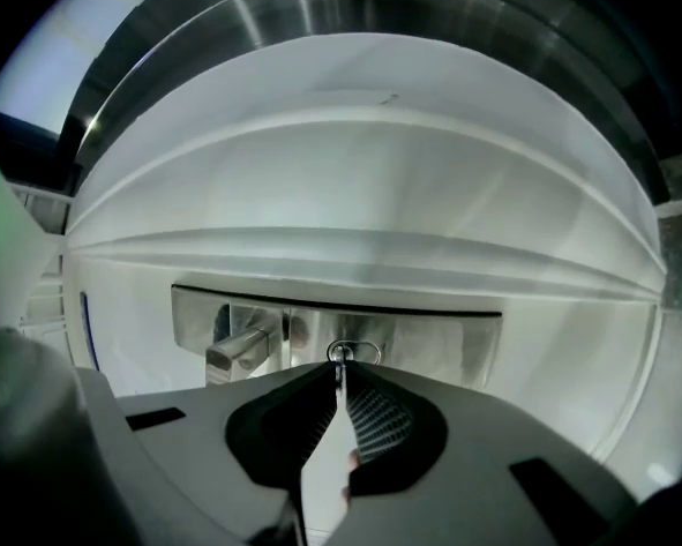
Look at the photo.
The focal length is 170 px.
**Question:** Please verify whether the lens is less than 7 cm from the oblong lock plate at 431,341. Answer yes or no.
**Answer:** No

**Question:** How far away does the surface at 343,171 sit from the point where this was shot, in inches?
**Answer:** About 3.5 in.

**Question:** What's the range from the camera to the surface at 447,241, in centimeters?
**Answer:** 9.0 cm.

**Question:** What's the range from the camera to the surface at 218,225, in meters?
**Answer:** Maybe 0.107 m.

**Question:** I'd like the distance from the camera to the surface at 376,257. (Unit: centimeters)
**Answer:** It's roughly 9.8 cm from the lens.

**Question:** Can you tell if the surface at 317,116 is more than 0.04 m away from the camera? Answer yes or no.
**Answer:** Yes

